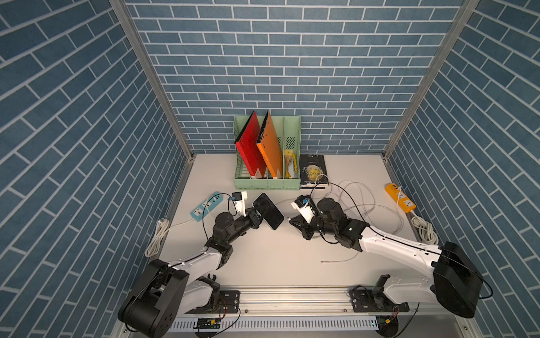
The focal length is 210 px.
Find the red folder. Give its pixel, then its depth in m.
(246, 142), 0.885 m
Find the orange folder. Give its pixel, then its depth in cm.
(267, 143), 89.2 cm
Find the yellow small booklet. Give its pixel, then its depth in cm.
(291, 161), 114.8 cm
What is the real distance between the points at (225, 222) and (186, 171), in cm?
70.6
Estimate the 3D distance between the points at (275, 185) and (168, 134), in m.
0.606
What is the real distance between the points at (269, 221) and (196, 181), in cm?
53.2
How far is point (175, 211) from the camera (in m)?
0.999
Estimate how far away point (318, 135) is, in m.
1.154
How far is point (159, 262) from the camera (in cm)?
46.6
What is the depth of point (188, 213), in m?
0.979
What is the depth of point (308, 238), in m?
0.708
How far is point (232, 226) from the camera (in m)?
0.657
